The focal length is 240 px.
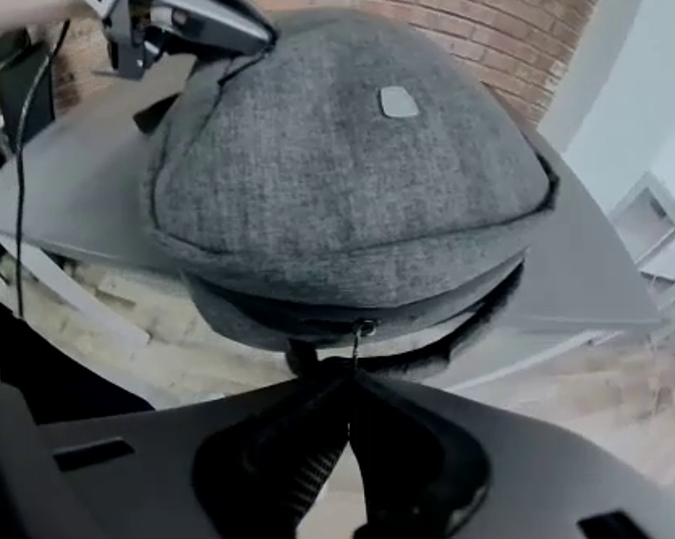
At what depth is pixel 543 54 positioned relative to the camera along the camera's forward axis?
45.0 centimetres

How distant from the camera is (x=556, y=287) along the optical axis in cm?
17.8

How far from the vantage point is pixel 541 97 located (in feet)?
1.847

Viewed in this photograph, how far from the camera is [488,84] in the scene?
23.15 inches

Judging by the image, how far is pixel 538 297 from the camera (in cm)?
17.1

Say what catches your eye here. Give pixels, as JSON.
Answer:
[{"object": "zipper", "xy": [366, 327]}, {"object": "bag", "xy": [335, 162]}]

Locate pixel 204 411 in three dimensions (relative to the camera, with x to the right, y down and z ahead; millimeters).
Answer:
(-42, 45, 67)

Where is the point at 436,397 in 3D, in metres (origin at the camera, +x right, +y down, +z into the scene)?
(0.034, 0.046, 0.079)

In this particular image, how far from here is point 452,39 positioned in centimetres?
50.5

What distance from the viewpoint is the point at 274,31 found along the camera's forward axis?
0.523 ft

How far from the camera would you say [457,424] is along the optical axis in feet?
0.200
